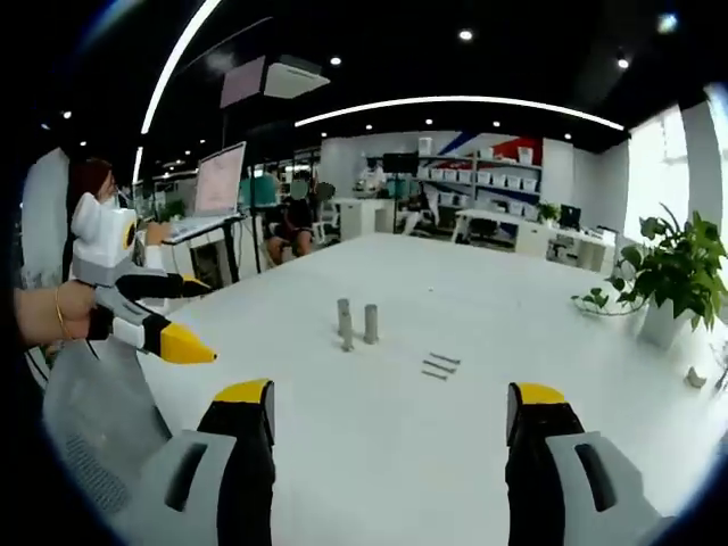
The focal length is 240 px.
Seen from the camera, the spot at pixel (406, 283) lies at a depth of 63cm.
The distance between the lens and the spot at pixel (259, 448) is 8cm.
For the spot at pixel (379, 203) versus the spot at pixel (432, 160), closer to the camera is the spot at pixel (379, 203).
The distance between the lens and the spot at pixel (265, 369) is 31cm.
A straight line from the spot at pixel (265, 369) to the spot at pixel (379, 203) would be 396cm long.
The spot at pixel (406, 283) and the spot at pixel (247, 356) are 43cm apart.
